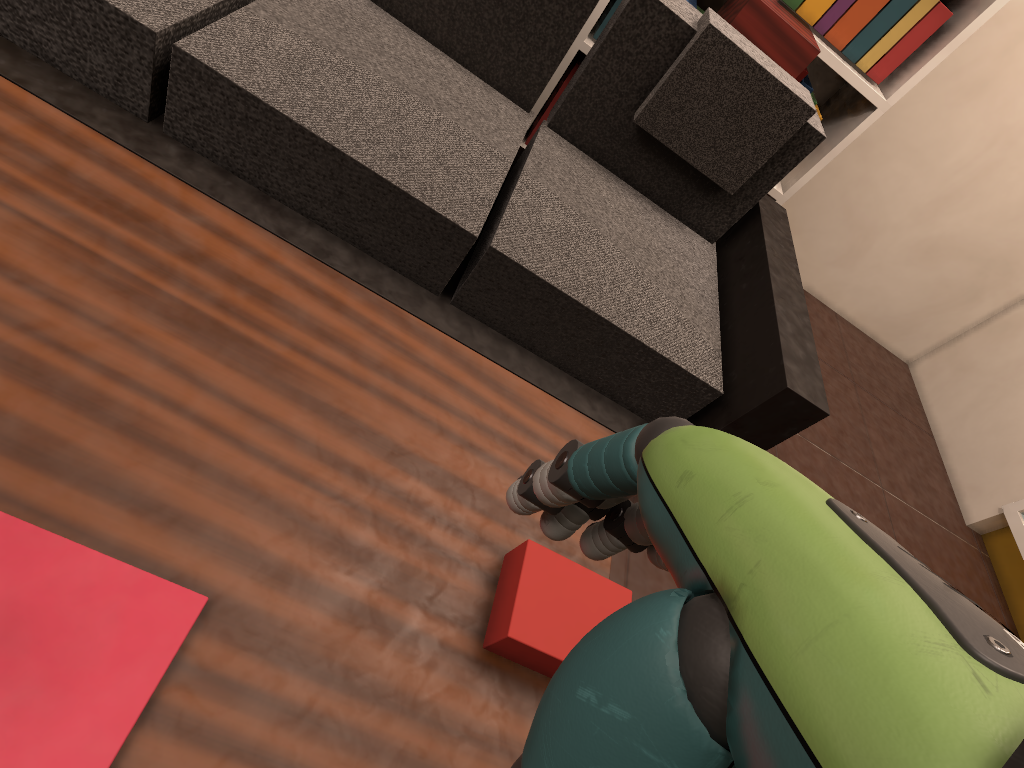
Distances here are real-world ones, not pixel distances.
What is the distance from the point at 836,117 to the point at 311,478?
2234 millimetres

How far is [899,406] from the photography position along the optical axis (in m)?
2.91

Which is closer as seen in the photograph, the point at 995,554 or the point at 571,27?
the point at 571,27

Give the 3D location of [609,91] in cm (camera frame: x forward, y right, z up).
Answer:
(159.1, 26.1, 78.4)

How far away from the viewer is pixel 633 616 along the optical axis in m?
0.10

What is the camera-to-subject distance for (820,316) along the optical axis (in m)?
3.01

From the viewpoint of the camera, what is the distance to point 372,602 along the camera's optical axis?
64.4cm

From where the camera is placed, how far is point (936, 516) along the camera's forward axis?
8.144 ft

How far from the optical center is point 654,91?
1.54 m

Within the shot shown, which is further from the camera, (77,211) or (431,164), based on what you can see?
(431,164)

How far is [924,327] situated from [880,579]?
3690 millimetres

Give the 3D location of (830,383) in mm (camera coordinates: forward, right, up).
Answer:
(2646, 1420, 2)

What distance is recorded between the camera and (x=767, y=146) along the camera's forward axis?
1.55 meters

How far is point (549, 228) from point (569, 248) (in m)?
0.07

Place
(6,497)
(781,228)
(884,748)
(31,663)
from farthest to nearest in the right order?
(781,228) > (6,497) > (31,663) > (884,748)

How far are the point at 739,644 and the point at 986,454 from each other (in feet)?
10.91

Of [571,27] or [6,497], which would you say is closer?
[6,497]

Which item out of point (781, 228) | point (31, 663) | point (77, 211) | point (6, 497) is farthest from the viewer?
point (781, 228)

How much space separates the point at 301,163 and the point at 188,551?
883 mm

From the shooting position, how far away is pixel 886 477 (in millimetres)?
2440

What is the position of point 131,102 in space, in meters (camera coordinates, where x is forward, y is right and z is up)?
(1.189, -0.762, 0.564)

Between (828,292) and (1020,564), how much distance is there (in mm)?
1440

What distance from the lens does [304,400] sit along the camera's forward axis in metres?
0.73
